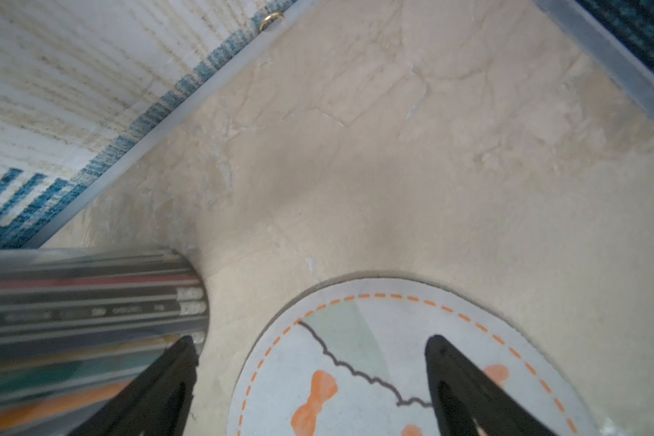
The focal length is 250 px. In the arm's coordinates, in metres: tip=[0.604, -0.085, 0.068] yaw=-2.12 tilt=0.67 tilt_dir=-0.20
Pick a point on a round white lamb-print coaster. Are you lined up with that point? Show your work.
Round white lamb-print coaster: pixel (334, 375)
Spot straight below the gripper: (334, 323)
Offset right in the image ≈ 0.000 m
Offset up in the image ≈ -0.026 m
Image right, in the arm's axes = (cos(yaw), sin(yaw)) = (cos(-2.12), sin(-2.12)) = (-0.522, -0.853)
Image up, in the arm's axes = (-sin(yaw), cos(yaw)) = (0.853, -0.522)
Move = offset right × image right + offset up × image up = 0.000 × (-0.522, -0.853) + (-0.026) × (0.853, -0.522) = (-0.022, 0.014) m
Goal = tip + move = (0.604, -0.085) + (-0.022, 0.014) = (0.582, -0.071) m
Distance to move = √((-0.022)² + 0.014²) = 0.026 m
Lined up (within 0.02 m)? 0.026 ≥ 0.02, so no
